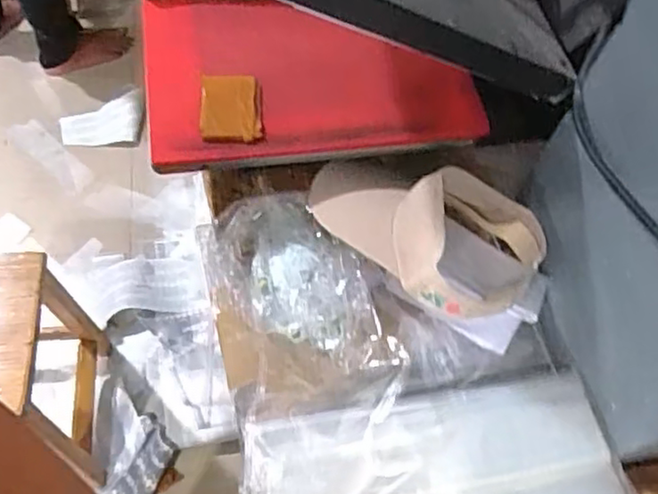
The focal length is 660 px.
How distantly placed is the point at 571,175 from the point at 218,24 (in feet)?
1.512

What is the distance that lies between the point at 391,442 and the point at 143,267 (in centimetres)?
107.3

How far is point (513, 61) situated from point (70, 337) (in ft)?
3.621

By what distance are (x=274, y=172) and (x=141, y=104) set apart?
45.68 inches

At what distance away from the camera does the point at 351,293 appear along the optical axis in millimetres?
734

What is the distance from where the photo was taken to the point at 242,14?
32.73 inches

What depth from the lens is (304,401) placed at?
2.271 feet

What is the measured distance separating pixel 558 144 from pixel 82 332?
1.060 meters

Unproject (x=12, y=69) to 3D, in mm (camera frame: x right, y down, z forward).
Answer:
(-930, -523, 1893)

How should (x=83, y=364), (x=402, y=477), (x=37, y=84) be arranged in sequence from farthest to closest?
(x=37, y=84) > (x=83, y=364) > (x=402, y=477)

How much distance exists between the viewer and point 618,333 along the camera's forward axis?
0.648 meters

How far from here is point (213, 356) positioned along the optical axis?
1.463 meters

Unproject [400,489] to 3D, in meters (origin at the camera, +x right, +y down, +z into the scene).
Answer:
(0.066, 0.228, 0.633)

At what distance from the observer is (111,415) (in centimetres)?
142.6

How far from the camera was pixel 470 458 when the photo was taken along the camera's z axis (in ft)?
2.178

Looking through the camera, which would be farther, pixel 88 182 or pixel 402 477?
pixel 88 182

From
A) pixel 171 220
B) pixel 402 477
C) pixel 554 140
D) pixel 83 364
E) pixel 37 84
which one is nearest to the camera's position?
pixel 402 477

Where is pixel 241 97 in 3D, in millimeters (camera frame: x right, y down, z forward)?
(-100, -170, 747)

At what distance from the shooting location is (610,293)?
0.647 meters

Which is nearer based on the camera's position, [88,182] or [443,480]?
[443,480]

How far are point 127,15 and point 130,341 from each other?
1.056m

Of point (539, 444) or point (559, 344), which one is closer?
point (539, 444)

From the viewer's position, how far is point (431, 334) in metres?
0.742
